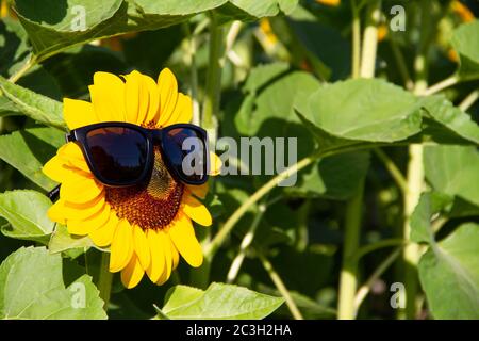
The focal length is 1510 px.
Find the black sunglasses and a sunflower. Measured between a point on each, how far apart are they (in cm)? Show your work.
Black sunglasses: at (136, 151), depth ~ 147.1 cm
Sunflower: at (136, 207), depth ~ 148.2 cm
Offset in the image plane ~ 5.4 cm
Depth offset = 148.2 - 147.1 = 1.1 cm
Straight-line distance = sqrt(offset in the image plane**2 + depth offset**2) = sqrt(5.4**2 + 1.1**2) = 5.5 cm
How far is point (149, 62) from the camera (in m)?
2.195
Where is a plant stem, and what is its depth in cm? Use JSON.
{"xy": [350, 257], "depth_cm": 193.9}
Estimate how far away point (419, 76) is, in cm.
209.2
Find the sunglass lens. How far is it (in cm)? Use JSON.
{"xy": [117, 153], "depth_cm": 145.8}
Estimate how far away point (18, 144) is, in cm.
160.4
